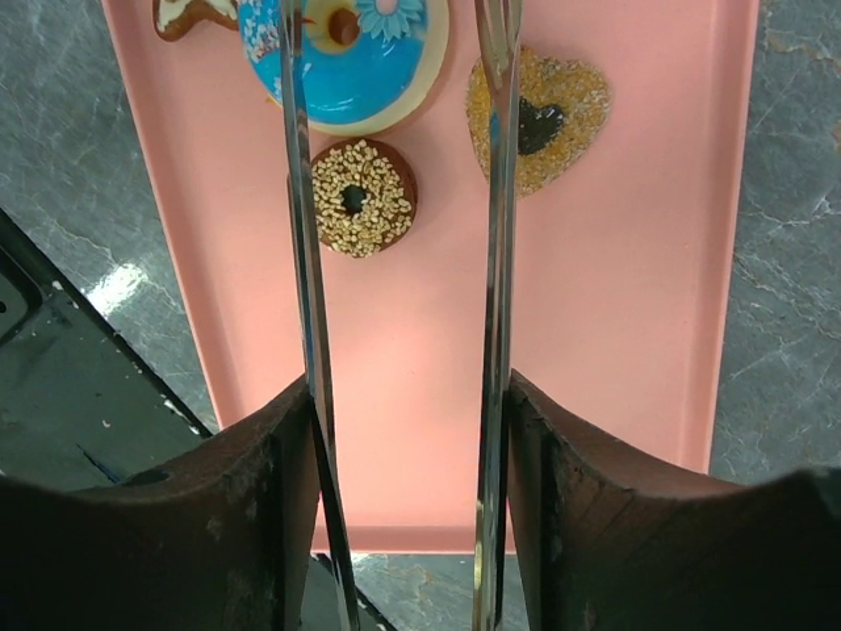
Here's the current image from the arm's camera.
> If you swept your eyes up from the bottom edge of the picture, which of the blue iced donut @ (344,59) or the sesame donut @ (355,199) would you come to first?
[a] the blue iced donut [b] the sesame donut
b
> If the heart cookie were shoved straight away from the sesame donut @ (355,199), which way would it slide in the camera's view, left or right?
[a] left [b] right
b
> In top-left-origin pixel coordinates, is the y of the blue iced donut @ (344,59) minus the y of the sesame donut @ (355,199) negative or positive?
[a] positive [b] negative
b
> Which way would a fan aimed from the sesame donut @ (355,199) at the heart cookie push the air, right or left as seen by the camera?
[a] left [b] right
b
